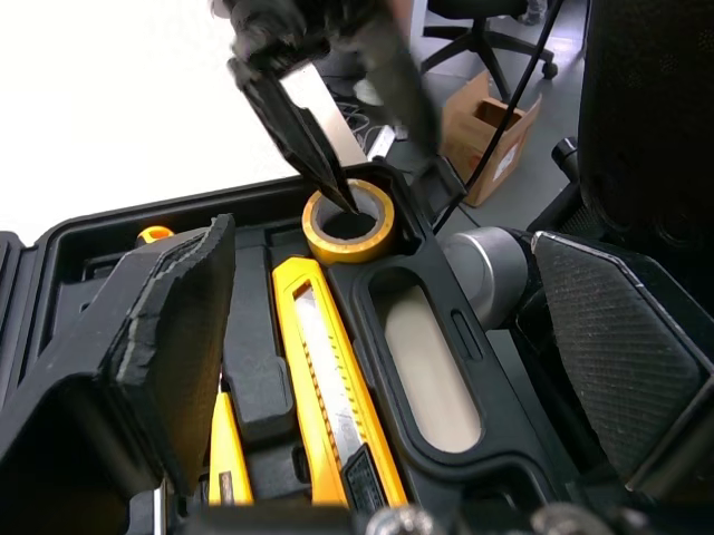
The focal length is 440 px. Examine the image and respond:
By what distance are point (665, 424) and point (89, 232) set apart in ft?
0.850

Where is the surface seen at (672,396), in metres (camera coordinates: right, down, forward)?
(0.044, 0.018, 0.060)

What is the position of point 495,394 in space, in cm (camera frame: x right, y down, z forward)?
(5.9, 5.5, 18.5)

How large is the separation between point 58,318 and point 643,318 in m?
0.237

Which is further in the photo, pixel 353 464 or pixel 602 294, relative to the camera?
pixel 353 464

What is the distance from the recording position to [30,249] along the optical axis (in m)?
0.231

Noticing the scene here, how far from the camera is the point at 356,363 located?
0.198m

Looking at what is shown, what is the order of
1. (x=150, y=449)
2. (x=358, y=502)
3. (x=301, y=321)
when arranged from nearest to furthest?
(x=150, y=449) → (x=358, y=502) → (x=301, y=321)

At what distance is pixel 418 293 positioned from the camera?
8.82 inches

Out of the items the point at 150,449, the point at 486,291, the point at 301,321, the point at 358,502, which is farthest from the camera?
the point at 486,291

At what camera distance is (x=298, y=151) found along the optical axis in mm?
223

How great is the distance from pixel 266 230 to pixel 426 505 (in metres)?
0.160

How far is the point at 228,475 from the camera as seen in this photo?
162mm

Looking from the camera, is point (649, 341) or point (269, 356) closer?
point (649, 341)

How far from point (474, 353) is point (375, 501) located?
0.252 ft

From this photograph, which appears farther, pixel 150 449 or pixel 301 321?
pixel 301 321

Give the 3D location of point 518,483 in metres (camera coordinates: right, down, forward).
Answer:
(0.062, 0.084, 0.166)

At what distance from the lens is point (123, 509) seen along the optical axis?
6.4cm

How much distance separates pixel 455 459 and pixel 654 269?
12.0 cm

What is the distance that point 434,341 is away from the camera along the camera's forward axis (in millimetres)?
211

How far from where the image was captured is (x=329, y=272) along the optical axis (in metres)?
0.230

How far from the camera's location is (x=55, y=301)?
21.7 cm
